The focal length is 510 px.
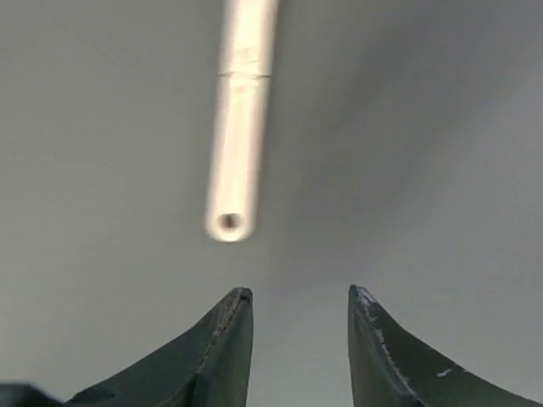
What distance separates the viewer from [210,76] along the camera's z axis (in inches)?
7.24

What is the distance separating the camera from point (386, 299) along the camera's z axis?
185 millimetres

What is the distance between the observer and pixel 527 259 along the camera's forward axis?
17.5cm

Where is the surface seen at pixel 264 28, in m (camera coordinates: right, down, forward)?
(-0.002, -0.057, 0.171)

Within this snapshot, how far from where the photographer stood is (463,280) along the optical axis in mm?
180

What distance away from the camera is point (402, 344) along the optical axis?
0.315 ft

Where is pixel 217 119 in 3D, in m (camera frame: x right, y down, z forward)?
(-0.019, -0.030, 0.185)

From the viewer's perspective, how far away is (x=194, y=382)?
8.0 centimetres

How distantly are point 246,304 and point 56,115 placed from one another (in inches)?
4.49

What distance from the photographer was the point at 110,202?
0.20 metres

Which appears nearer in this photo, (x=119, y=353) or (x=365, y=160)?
(x=365, y=160)

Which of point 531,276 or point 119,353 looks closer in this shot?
point 531,276

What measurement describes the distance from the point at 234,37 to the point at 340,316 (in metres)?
0.10

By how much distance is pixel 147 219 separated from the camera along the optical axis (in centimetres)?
19.5

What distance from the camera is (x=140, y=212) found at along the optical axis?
19.5 cm

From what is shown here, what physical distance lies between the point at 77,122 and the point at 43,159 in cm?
2.0

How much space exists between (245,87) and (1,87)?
9.5 centimetres

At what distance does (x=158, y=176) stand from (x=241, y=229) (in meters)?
0.04

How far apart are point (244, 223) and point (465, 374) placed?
0.377ft

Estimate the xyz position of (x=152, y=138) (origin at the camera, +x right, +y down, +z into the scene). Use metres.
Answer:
(-0.043, -0.024, 0.190)
